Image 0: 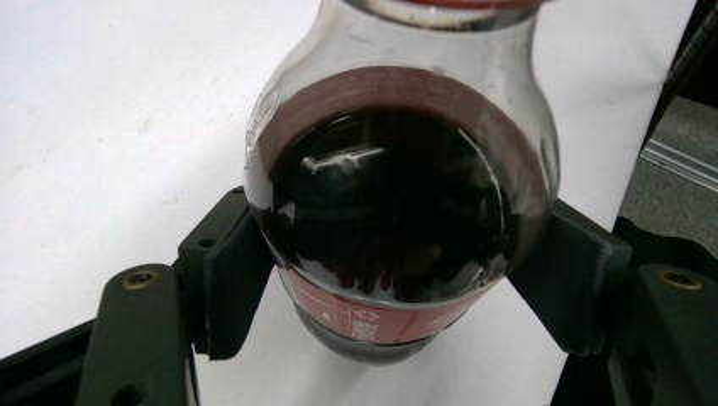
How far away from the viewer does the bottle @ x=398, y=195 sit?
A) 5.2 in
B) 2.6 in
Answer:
B
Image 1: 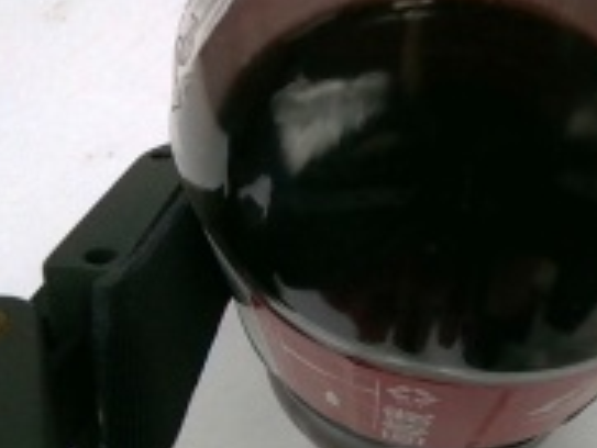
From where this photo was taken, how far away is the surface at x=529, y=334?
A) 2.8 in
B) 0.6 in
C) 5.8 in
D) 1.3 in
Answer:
A
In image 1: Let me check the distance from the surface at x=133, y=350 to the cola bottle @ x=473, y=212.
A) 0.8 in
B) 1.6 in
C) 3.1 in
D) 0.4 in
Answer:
B
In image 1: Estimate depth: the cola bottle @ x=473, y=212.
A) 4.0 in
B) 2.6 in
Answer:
B
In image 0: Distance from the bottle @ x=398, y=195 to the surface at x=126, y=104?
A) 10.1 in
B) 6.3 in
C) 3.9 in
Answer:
A
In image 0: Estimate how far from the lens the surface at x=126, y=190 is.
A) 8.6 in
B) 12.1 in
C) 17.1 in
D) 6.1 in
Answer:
A
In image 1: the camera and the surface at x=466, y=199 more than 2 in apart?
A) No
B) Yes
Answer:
B
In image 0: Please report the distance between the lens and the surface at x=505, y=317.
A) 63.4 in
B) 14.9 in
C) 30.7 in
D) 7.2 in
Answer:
D
